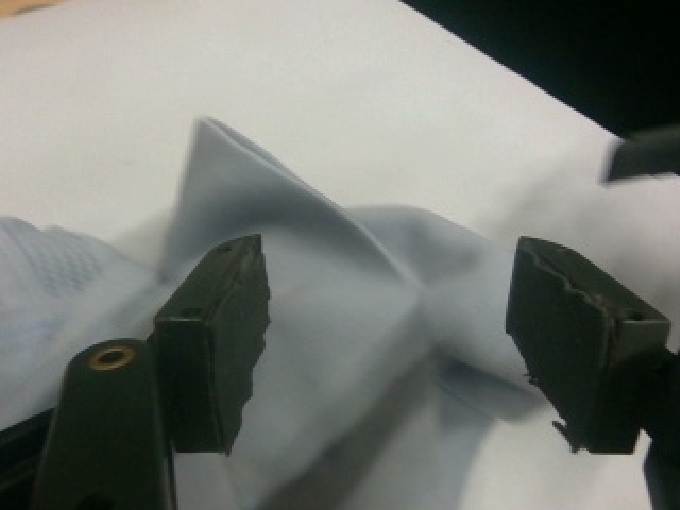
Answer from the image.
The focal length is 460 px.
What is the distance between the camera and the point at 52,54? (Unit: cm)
Approximately 29.1 cm.

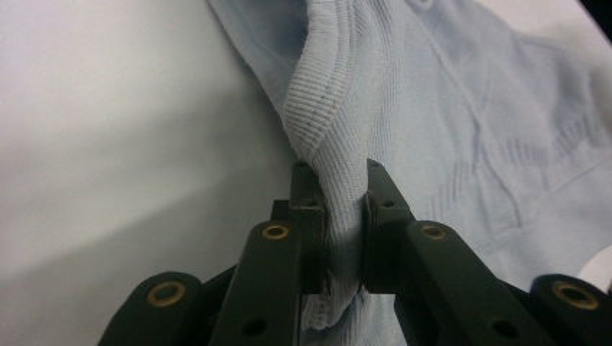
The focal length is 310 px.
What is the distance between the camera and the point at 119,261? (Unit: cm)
Approximately 11.1 cm.

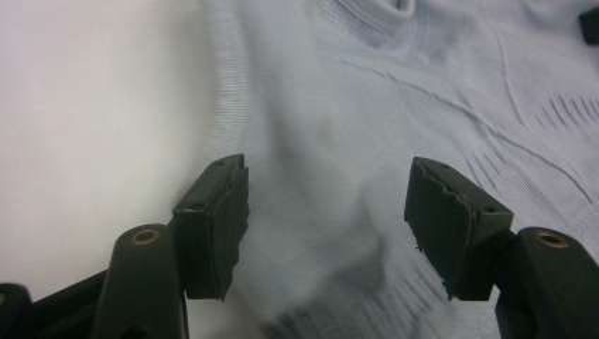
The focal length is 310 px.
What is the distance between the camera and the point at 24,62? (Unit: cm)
Approximately 16.2 cm.

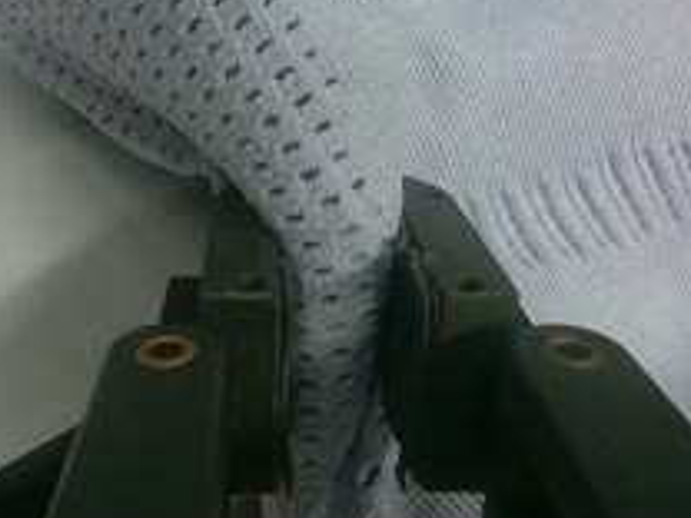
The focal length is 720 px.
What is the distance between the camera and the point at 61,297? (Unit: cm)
Approximately 10.9 cm.

